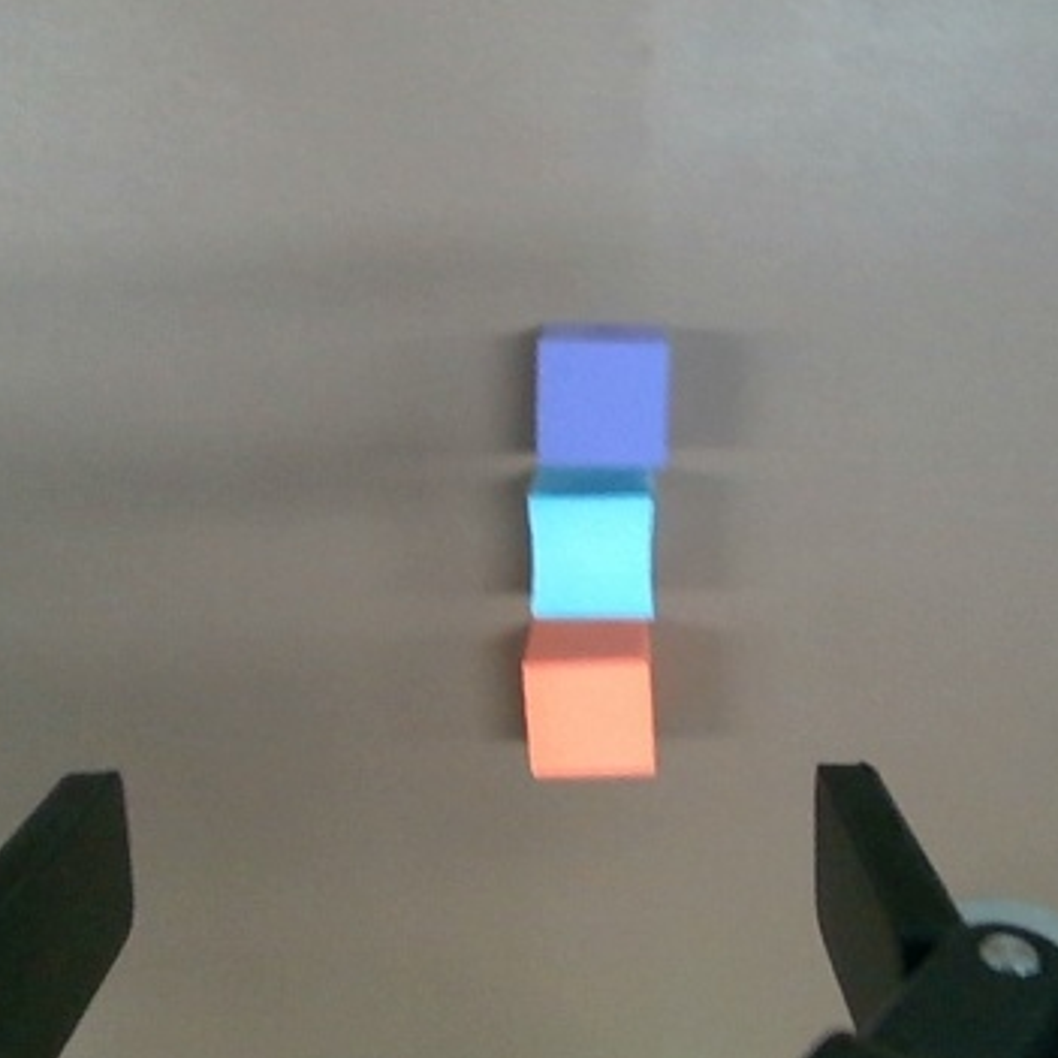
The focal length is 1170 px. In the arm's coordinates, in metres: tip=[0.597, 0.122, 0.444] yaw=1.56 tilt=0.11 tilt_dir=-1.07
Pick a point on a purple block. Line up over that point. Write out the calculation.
Purple block: at (598, 372)
Spot straight below the gripper: (600, 346)
Gap right in the image ≈ -0.002 m
Gap up in the image ≈ -0.012 m
Image right, in the arm's axes = (cos(yaw), sin(yaw)) = (cos(1.56), sin(1.56)) = (0.011, 1.000)
Image up, in the arm's axes = (-sin(yaw), cos(yaw)) = (-1.000, 0.011)
Move = gap right * image right + gap up * image up = -0.002 * (0.011, 1.000) + (-0.012) * (-1.000, 0.011) = (0.012, -0.002) m
Target = tip + move = (0.597, 0.122) + (0.012, -0.002) = (0.609, 0.120) m
Length of the move = sqrt(0.012^2 + (-0.002)^2) = 0.012 m
Lined up before the move (within 0.02 m)? 0.012 < 0.02, so yes
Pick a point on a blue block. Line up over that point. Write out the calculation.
Blue block: at (592, 519)
Spot straight below the gripper: (600, 346)
Gap right in the image ≈ -0.005 m
Gap up in the image ≈ -0.087 m
Image right, in the arm's axes = (cos(yaw), sin(yaw)) = (cos(1.56), sin(1.56)) = (0.011, 1.000)
Image up, in the arm's axes = (-sin(yaw), cos(yaw)) = (-1.000, 0.011)
Move = gap right * image right + gap up * image up = -0.005 * (0.011, 1.000) + (-0.087) * (-1.000, 0.011) = (0.087, -0.006) m
Target = tip + move = (0.597, 0.122) + (0.087, -0.006) = (0.684, 0.116) m
Length of the move = sqrt(0.087^2 + (-0.006)^2) = 0.087 m
Lined up before the move (within 0.02 m)? 0.087 >= 0.02, so no
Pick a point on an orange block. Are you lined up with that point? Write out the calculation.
Orange block: at (586, 670)
Spot straight below the gripper: (600, 346)
Gap right in the image ≈ -0.008 m
Gap up in the image ≈ -0.164 m
Image right, in the arm's axes = (cos(yaw), sin(yaw)) = (cos(1.56), sin(1.56)) = (0.011, 1.000)
Image up, in the arm's axes = (-sin(yaw), cos(yaw)) = (-1.000, 0.011)
Move = gap right * image right + gap up * image up = -0.008 * (0.011, 1.000) + (-0.164) * (-1.000, 0.011) = (0.164, -0.010) m
Target = tip + move = (0.597, 0.122) + (0.164, -0.010) = (0.761, 0.112) m
Length of the move = sqrt(0.164^2 + (-0.010)^2) = 0.164 m
Lined up (within 0.02 m)? 0.164 >= 0.02, so no
